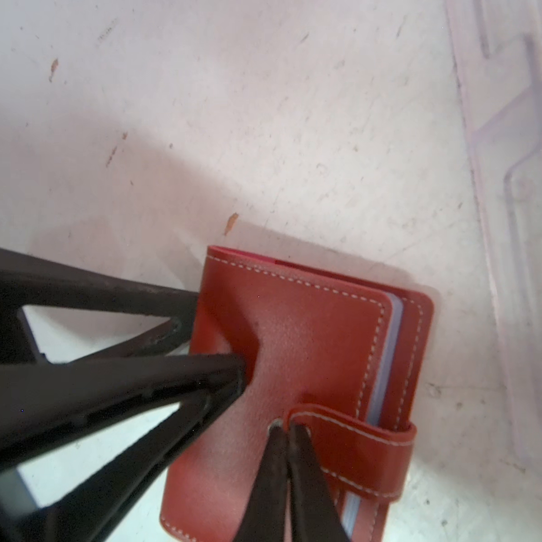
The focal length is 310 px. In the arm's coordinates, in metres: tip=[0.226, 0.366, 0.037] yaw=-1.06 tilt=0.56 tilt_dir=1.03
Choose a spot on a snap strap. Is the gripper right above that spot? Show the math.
Snap strap: at (356, 450)
Going straight down, the gripper lands at: (300, 408)
Error right in the image ~ 0.023 m
Error up in the image ~ -0.002 m
Image right, in the arm's axes = (cos(yaw), sin(yaw)) = (cos(-1.06), sin(-1.06)) = (0.489, -0.872)
Image up, in the arm's axes = (-sin(yaw), cos(yaw)) = (0.872, 0.489)
Move = error right * image right + error up * image up = 0.023 * (0.489, -0.872) + (-0.002) * (0.872, 0.489) = (0.010, -0.021) m
Target = tip + move = (0.226, 0.366) + (0.010, -0.021) = (0.236, 0.345) m
Length of the move = sqrt(0.010**2 + (-0.021)**2) = 0.023 m
Lined up (within 0.02 m)? 0.023 >= 0.02, so no
